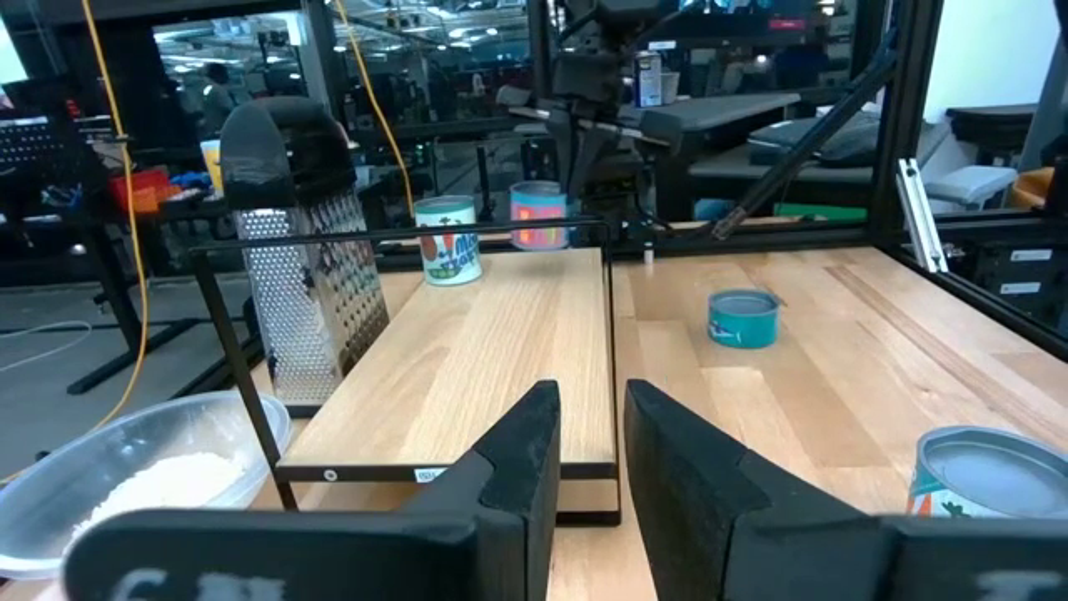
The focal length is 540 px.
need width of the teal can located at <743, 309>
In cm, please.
5.8 centimetres.
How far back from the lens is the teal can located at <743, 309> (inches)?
20.1 inches.
